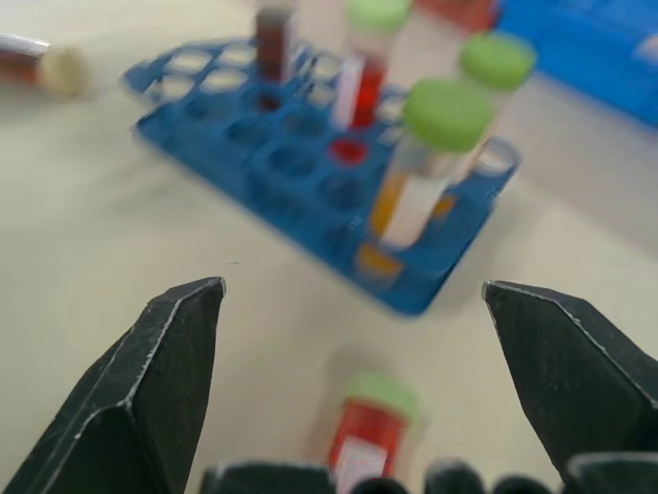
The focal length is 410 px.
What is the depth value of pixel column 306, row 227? 0.242 meters from the camera.
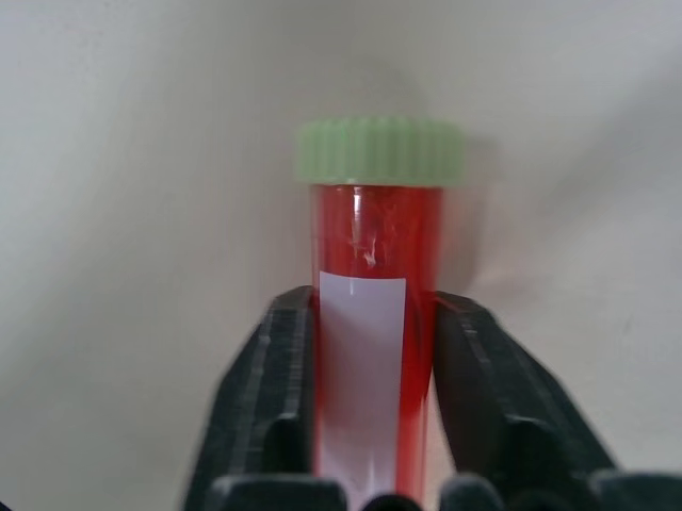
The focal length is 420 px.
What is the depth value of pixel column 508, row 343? 0.073 meters from the camera.
